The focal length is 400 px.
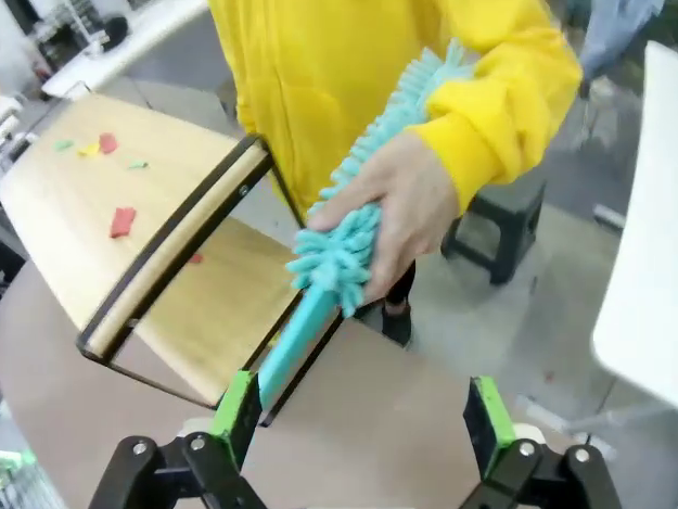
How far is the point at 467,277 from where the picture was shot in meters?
1.281

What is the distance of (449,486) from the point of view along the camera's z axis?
42.1 centimetres

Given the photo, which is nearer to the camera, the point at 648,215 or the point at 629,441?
the point at 648,215

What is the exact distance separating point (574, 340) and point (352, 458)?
0.931 meters

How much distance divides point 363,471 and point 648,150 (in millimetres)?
715

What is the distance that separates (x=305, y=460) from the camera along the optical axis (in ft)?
1.622

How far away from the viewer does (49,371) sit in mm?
749

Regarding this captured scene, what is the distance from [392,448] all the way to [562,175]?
1.337 meters

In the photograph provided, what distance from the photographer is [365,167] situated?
0.832 feet

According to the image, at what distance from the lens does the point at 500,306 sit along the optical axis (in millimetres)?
1196

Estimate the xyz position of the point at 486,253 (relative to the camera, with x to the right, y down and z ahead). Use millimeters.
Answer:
(456, -5, 1170)

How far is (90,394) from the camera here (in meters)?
0.675

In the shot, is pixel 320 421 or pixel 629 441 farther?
pixel 629 441

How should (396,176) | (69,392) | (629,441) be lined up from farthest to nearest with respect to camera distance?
(629,441), (69,392), (396,176)

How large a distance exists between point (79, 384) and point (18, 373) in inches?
12.63

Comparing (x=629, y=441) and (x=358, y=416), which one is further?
(x=629, y=441)

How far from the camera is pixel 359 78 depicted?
396 mm

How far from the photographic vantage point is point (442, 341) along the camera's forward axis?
119.1cm

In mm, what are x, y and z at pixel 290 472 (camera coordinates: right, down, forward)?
(-67, 302, 491)

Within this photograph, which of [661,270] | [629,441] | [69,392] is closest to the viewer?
[661,270]

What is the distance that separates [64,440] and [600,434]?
141.0cm

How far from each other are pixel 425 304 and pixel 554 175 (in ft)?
2.455

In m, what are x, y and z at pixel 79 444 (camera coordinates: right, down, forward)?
(-0.528, 0.383, 0.619)
